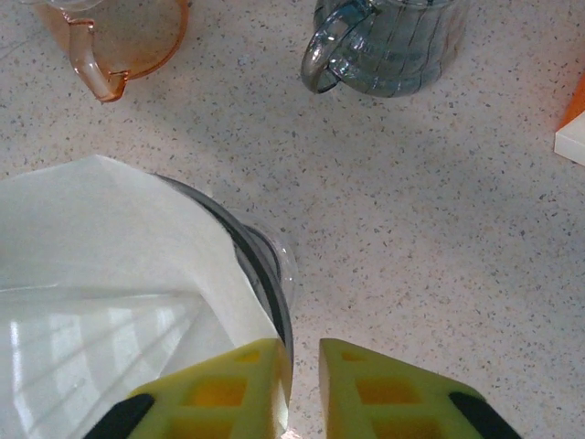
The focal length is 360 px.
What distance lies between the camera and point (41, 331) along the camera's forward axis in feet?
0.389

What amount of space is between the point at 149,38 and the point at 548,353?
392mm

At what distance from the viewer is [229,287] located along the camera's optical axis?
99 mm

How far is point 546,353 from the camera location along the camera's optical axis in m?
0.264

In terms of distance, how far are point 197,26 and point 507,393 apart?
0.370 metres

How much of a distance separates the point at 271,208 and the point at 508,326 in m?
0.200

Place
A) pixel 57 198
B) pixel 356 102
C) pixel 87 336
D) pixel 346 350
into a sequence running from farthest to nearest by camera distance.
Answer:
pixel 356 102 > pixel 87 336 > pixel 57 198 > pixel 346 350

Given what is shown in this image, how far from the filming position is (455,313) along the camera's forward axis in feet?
0.878

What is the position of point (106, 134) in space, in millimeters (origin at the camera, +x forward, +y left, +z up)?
(283, 149, 70)

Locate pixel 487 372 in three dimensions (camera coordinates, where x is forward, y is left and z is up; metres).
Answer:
(0.265, -0.145, -0.112)

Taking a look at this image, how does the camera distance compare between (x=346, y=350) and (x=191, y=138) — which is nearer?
(x=346, y=350)

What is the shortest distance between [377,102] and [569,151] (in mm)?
148

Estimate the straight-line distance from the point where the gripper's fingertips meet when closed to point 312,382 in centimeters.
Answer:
19.5

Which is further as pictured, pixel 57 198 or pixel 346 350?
pixel 57 198

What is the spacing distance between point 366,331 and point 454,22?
0.216 meters

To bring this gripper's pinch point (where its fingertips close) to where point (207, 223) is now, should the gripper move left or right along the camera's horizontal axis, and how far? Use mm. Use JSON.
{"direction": "left", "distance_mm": 24}

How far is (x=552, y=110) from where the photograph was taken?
273 mm

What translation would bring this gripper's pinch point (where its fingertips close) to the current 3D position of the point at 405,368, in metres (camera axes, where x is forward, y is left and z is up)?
(-0.021, -0.021, 0.005)

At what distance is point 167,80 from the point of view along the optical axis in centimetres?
28.3

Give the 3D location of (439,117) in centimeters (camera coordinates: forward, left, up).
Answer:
(27.5, -11.2, 8.2)

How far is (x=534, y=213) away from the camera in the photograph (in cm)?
26.9

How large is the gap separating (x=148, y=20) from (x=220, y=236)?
0.899 ft

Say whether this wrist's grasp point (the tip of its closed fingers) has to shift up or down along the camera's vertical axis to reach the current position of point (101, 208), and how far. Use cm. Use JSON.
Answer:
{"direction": "up", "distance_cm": 3.9}

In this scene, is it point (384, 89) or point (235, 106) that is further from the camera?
point (235, 106)

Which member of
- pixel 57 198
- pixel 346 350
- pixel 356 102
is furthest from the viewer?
pixel 356 102

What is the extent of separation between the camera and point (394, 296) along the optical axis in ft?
0.884

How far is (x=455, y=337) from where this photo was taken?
0.267 m
